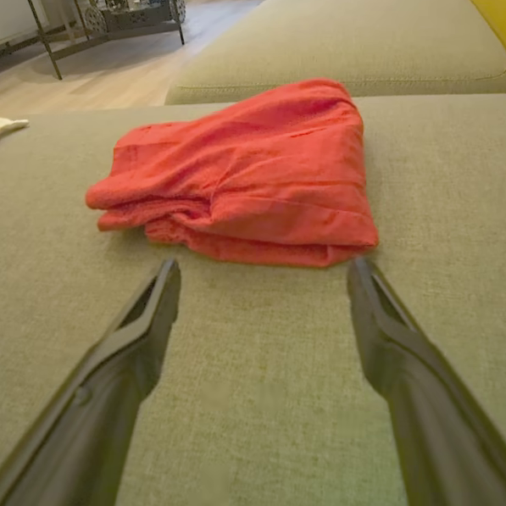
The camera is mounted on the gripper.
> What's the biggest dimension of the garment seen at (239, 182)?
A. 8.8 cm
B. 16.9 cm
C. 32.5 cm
B. 16.9 cm
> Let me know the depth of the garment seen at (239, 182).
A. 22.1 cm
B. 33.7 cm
A. 22.1 cm
